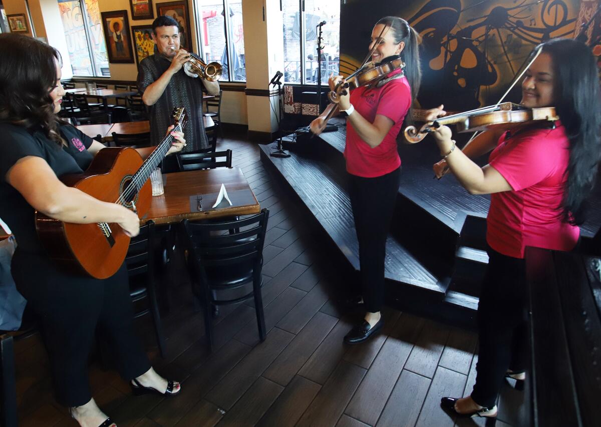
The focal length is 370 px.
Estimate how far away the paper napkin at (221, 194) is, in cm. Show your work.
Edges: (224, 184), (212, 208)
Real size ~ 14.9 cm
Apparent size = sqrt((224 - 212)**2 + (208 - 184)**2) = 27 px
Distance from the camera = focal length * real size / apparent size = 370 * 14.9 / 27 = 204.2 cm
